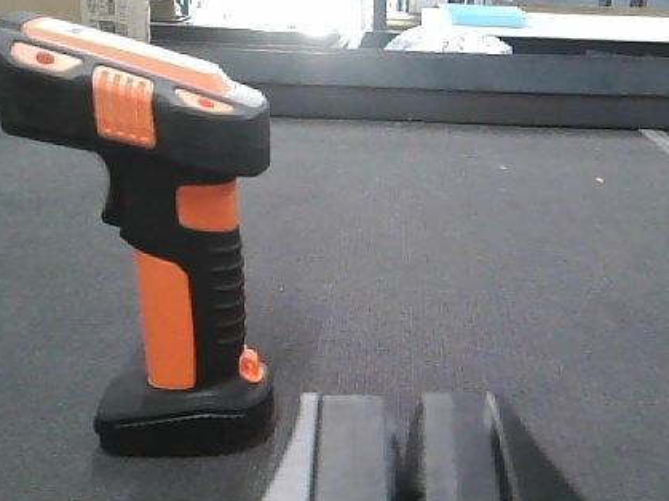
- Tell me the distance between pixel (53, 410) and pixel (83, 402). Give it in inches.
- About 0.6 in.
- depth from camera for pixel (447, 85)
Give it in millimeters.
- About 916 mm.
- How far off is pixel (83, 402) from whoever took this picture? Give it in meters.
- About 0.406 m.
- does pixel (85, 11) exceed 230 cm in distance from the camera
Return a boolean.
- False
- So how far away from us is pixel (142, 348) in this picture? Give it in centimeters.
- About 44.6 cm.
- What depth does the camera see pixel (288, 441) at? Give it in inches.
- About 14.7 in.
